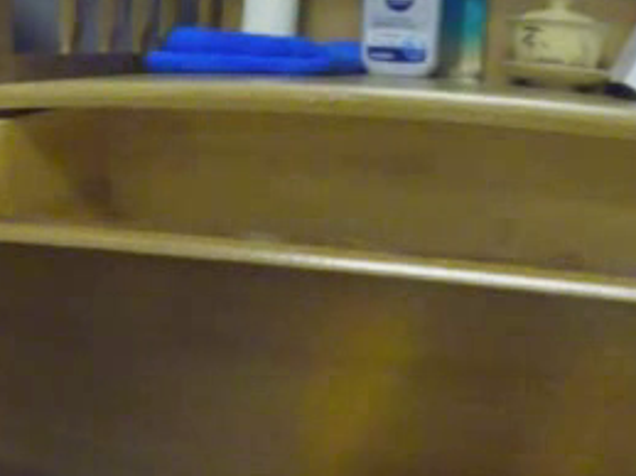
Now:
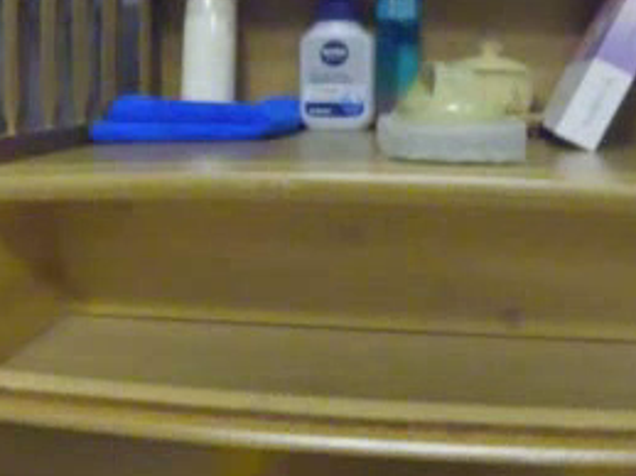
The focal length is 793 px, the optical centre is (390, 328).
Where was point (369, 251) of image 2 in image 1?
[426, 189]
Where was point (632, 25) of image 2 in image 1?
out of view
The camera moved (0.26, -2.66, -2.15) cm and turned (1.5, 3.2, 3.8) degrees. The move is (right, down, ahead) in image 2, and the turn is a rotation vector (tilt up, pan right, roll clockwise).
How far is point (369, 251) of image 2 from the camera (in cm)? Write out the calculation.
Same point in image 1: (426, 189)
Lens distortion: too large to triangulate
Depth by eye: about 46.5 cm
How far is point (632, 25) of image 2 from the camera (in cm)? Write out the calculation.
Same point in image 1: out of view, so can't triangulate
Depth by eye: about 46.8 cm
